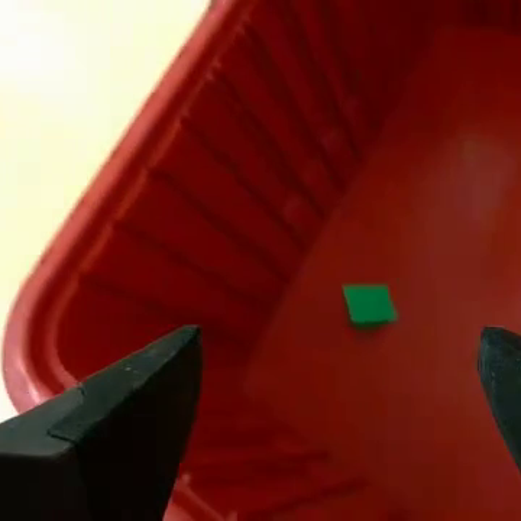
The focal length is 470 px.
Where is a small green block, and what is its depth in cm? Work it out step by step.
Position in the image: (371, 308)
Edge pixels: (346, 305), (392, 305)
Size in pixels = 392 - 346 = 46 px
Actual size ≈ 3.6 cm
Distance = focal length * actual size / size in pixels = 470 * 3.6 / 46 = 36.8 cm
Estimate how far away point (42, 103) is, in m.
0.59
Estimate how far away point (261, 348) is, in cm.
38.8
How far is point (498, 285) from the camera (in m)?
0.34
